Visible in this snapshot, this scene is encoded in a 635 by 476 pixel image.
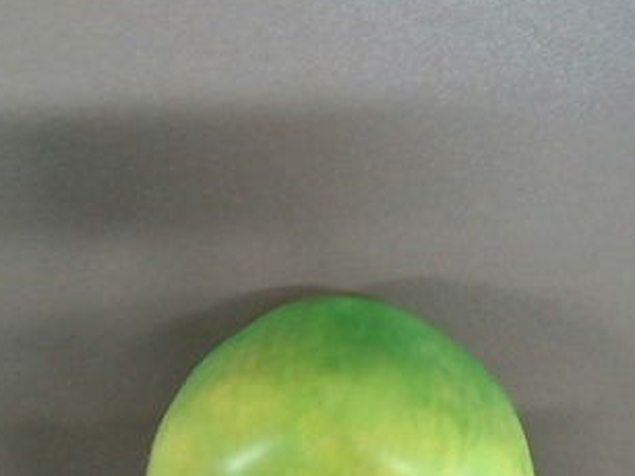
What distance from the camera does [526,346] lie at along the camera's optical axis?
19.8 centimetres

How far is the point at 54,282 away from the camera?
200mm

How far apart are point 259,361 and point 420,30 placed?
85 millimetres

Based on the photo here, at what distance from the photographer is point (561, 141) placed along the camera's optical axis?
0.614ft

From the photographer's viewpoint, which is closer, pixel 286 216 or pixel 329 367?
pixel 329 367

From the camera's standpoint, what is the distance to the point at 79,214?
196mm

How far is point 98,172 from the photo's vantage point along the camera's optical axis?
19.4cm

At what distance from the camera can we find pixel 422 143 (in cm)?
18.9

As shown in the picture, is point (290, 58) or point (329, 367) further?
point (290, 58)

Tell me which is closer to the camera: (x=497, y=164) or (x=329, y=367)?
(x=329, y=367)

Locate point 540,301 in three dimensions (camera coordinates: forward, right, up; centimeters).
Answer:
(19.6, 5.6, -1.6)

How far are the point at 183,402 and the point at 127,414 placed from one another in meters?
0.056

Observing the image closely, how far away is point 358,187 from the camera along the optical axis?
7.55 inches

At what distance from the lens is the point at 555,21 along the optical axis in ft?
0.595

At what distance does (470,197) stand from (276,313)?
0.177ft

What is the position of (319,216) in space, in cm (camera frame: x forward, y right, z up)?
(19.4, 0.1, 0.5)

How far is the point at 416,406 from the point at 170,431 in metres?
0.047

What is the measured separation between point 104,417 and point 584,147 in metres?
0.137

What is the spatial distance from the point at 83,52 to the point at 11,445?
10.1cm

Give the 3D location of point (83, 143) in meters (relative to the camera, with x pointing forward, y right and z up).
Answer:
(0.193, -0.055, 0.022)

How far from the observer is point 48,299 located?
0.660 ft
